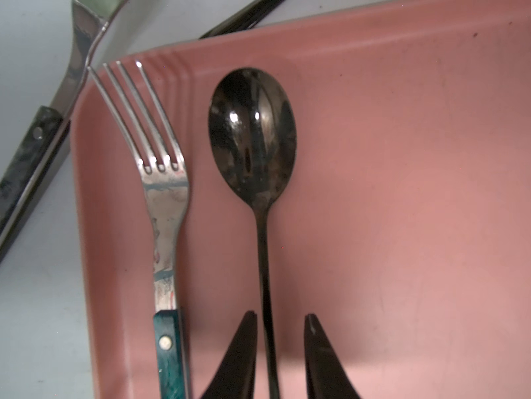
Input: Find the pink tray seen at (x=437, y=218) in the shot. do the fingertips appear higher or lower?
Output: Lower.
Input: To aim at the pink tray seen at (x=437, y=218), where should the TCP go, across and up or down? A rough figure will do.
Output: Right: 7 cm, up: 3 cm.
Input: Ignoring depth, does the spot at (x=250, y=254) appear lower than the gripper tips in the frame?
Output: No.
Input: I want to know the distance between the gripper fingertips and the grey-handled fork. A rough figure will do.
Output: 8 cm.
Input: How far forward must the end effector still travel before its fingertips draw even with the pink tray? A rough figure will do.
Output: 2 cm.
